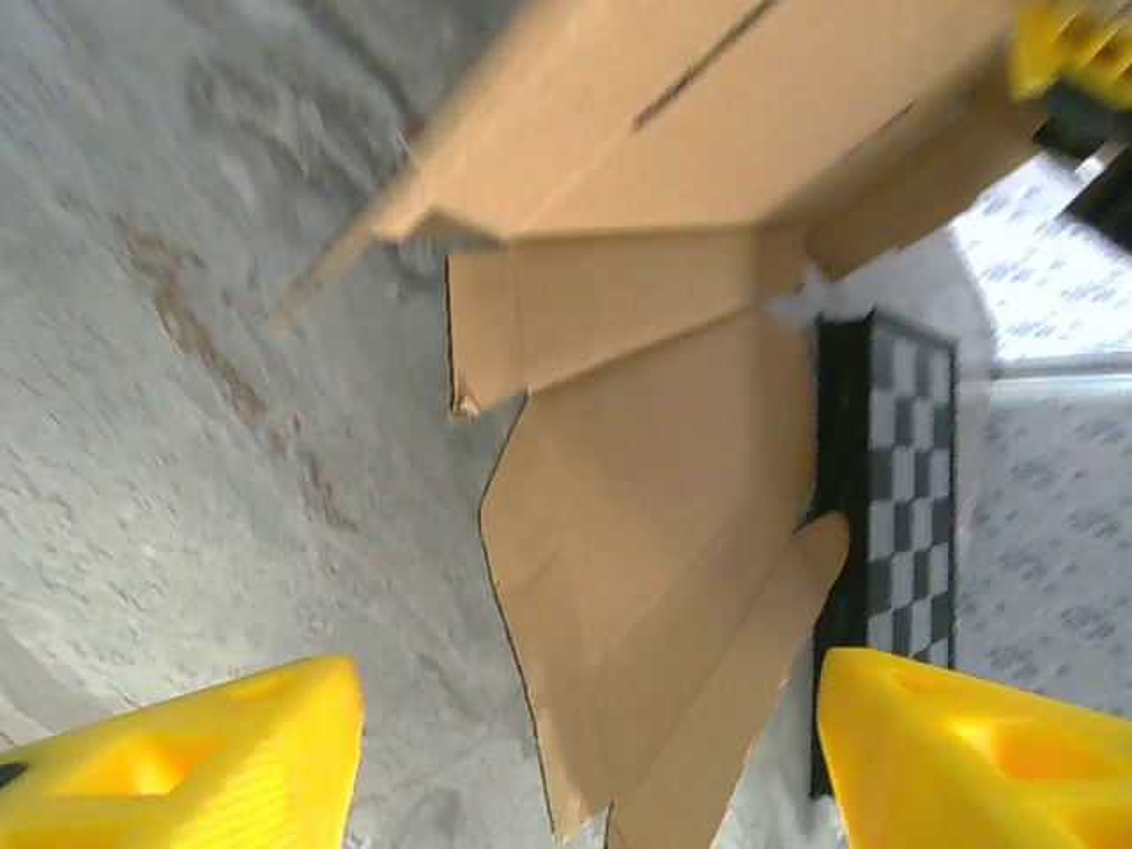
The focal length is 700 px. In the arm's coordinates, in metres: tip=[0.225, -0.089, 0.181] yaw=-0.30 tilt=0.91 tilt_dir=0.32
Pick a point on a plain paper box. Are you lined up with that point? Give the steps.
Plain paper box: pixel (650, 158)
Spot straight below the gripper: (186, 552)
Error right in the picture ≈ 0.110 m
Error up in the picture ≈ 0.127 m
Picture right, in the arm's axes = (cos(yaw), sin(yaw)) = (cos(-0.30), sin(-0.30)) = (0.955, -0.296)
Picture up, in the arm's axes = (-sin(yaw), cos(yaw)) = (0.296, 0.955)
Move = error right × picture right + error up × picture up = 0.110 × (0.955, -0.296) + 0.127 × (0.296, 0.955) = (0.143, 0.089) m
Target = tip + move = (0.225, -0.089) + (0.143, 0.089) = (0.368, 0.000) m
Distance to move = √(0.143² + 0.089²) = 0.168 m
Lined up (within 0.02 m)? 0.168 ≥ 0.02, so no
